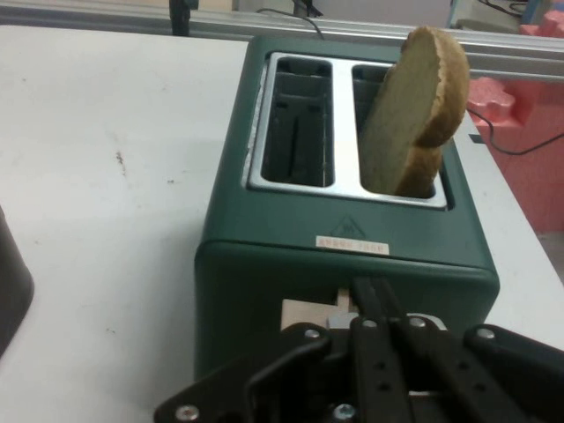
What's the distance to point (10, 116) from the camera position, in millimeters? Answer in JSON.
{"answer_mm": 535}

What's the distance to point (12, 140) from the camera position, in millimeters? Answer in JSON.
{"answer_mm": 507}

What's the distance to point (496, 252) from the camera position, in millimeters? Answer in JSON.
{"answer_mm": 447}

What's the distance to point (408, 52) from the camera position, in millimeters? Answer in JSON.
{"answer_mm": 292}

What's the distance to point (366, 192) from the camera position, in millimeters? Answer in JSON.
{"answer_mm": 243}

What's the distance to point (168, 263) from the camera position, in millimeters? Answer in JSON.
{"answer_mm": 406}

